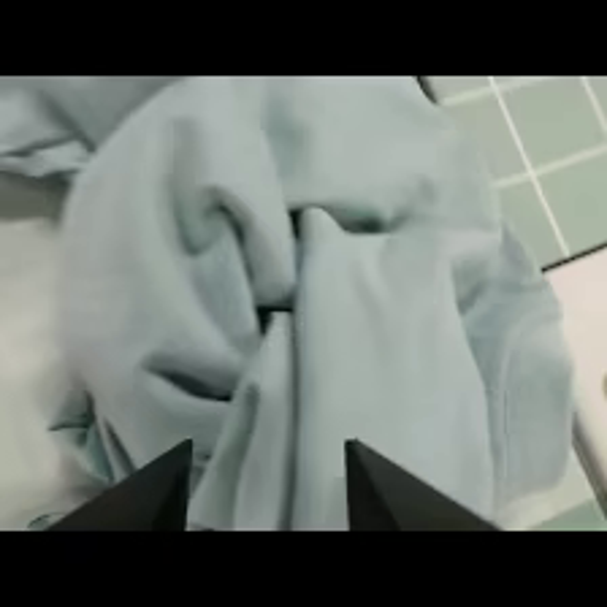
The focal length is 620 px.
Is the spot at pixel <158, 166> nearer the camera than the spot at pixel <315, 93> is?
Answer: Yep
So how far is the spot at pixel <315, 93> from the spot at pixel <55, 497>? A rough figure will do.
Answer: The distance from the spot at pixel <315, 93> to the spot at pixel <55, 497> is 24 cm.
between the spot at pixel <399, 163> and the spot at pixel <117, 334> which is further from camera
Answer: Looking at the spot at pixel <399, 163> and the spot at pixel <117, 334>, the one further back is the spot at pixel <399, 163>.
